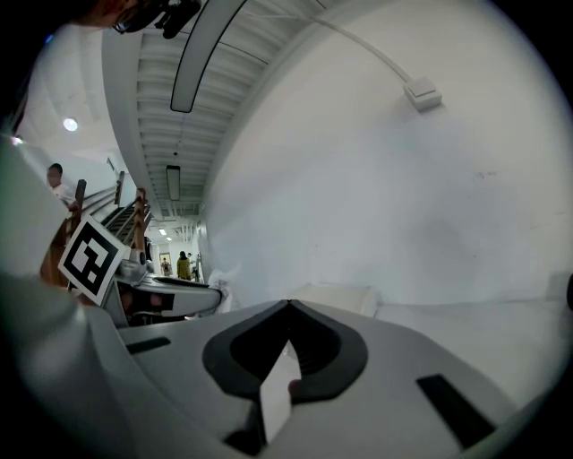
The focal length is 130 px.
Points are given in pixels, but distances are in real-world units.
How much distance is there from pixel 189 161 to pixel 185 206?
1.606 m

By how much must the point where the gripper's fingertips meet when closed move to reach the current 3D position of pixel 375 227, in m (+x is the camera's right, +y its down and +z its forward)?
(0.273, -0.065, 0.269)

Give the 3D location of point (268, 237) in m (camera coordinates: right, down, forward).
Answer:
(-0.125, 0.036, 0.803)

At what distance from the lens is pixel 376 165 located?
1.160 feet

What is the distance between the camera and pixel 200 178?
92.18 inches

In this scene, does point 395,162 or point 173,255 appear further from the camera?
point 173,255

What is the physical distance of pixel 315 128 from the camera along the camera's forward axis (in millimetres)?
501

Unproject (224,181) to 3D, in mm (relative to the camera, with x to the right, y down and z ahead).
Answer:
(-749, -574, 1430)

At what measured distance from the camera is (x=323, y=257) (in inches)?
20.66

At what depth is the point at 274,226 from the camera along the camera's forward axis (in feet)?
2.462

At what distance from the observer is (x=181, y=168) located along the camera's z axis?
73.73 inches

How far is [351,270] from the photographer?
0.440m

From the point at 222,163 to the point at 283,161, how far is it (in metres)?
1.247

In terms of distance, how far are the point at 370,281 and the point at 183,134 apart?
2.362m

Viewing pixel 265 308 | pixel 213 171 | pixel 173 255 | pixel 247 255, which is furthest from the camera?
pixel 173 255

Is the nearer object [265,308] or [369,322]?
[369,322]

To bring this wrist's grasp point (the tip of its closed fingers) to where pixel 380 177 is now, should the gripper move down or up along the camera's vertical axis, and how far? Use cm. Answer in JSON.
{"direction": "up", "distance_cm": 21.7}

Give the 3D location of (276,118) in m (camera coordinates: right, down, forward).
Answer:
(-0.079, -0.690, 0.691)

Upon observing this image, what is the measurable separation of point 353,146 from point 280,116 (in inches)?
21.13

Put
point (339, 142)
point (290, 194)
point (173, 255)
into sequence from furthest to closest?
point (173, 255)
point (290, 194)
point (339, 142)

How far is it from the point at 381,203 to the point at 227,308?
1.476 ft

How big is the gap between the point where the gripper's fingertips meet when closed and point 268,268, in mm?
755

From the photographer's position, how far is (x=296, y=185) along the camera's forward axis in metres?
0.608

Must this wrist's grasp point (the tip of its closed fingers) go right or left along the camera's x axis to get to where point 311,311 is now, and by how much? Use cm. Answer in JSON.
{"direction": "right", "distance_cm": 2.2}

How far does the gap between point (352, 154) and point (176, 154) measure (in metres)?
2.439

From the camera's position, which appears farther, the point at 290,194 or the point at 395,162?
the point at 290,194

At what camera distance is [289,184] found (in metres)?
0.640
